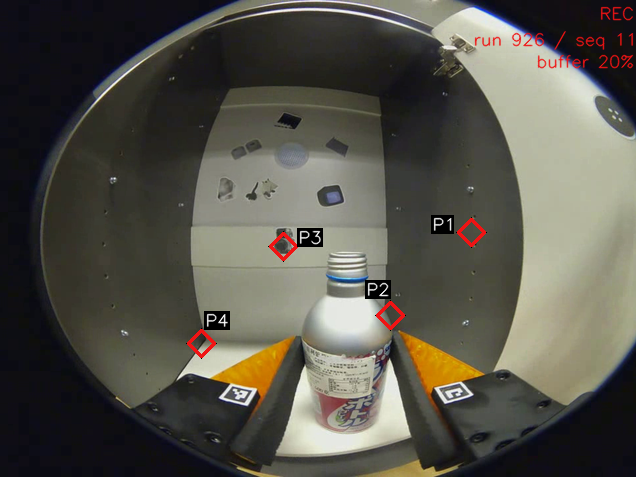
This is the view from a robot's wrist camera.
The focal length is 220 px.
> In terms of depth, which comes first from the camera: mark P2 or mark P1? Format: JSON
{"value": "mark P1"}
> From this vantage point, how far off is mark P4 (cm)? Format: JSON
{"value_cm": 30.2}
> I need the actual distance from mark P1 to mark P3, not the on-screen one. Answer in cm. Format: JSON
{"value_cm": 28.7}
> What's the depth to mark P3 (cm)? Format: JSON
{"value_cm": 36.3}
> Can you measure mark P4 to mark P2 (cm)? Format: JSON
{"value_cm": 36.6}
